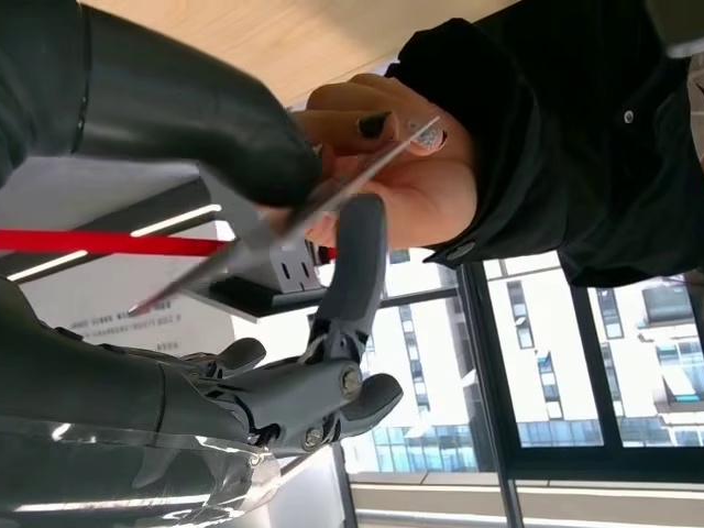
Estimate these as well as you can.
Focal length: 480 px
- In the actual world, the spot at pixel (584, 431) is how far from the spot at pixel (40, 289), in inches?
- ~172.2 in
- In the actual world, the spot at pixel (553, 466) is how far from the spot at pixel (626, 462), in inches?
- ~15.8 in
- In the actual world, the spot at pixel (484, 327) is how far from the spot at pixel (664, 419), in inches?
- ~44.9 in
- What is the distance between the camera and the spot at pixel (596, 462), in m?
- ~2.990 m
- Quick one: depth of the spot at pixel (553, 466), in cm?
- ~308.8 cm
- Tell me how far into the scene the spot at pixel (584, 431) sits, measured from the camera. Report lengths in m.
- ~3.133 m
